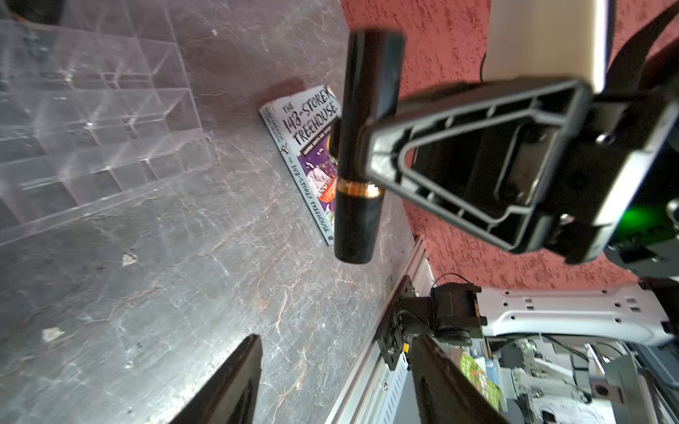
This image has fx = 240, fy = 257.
closest to cam between pixel (x=56, y=163) and the Treehouse paperback at (x=309, y=147)?
Answer:
pixel (x=56, y=163)
What's the z-distance of pixel (x=520, y=349) from the camera?
Answer:
about 1039 mm
Is pixel (x=219, y=297) farther from the camera than pixel (x=90, y=352)? True or false?
Answer:
true
